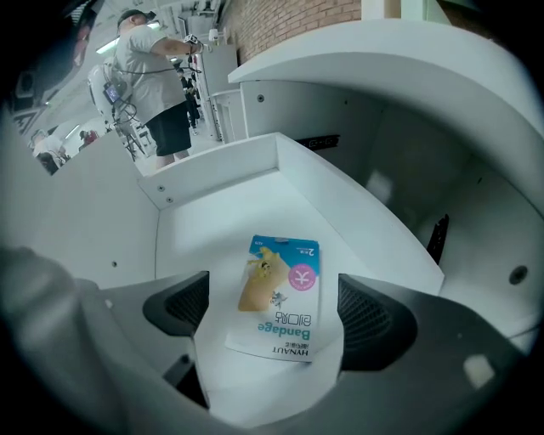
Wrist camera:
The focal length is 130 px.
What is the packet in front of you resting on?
The bottom of a white drawer

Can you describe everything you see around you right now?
I'm looking down into an open white drawer that holds a single flat packet, printed in white, blue and tan and labelled 'Bandage', lying between my two dark gripper fingers. The drawer is part of a white piece of furniture with a curved top. In the background, a person in a light T-shirt and dark shorts stands near some equipment, with a brick wall beyond.

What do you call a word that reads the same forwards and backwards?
A palindrome

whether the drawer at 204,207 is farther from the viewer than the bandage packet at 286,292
Yep.

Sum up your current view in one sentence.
My gripper is held over an open white drawer with a packet of bandages in it, while a person in shorts stands in the room behind.

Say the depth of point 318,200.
Roughly 20.1 centimeters.

